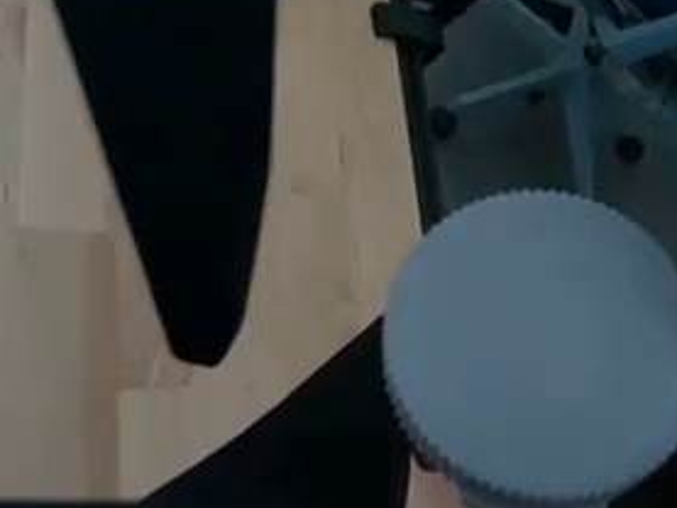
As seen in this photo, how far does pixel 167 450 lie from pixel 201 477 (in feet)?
1.148

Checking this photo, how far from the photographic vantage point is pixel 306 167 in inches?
19.48

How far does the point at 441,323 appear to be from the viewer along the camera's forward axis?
70 millimetres

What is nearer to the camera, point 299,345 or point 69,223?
point 69,223

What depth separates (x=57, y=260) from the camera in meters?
0.404

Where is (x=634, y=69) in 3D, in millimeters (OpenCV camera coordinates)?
(600, -375, 1534)

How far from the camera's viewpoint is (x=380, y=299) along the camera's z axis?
491 millimetres

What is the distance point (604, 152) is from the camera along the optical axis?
6.726 feet

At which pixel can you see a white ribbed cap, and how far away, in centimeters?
(548, 355), 6.8 centimeters

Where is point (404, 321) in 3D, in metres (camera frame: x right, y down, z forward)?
(0.006, 0.006, 0.070)

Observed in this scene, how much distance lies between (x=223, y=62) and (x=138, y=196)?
0.013 metres

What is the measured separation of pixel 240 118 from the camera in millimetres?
69

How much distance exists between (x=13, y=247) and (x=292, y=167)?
16.4cm

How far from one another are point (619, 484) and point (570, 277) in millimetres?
18

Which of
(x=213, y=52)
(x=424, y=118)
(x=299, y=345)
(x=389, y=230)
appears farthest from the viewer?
(x=424, y=118)

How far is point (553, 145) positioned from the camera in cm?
195.3

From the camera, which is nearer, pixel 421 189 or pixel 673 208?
pixel 421 189

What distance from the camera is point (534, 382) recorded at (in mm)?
67
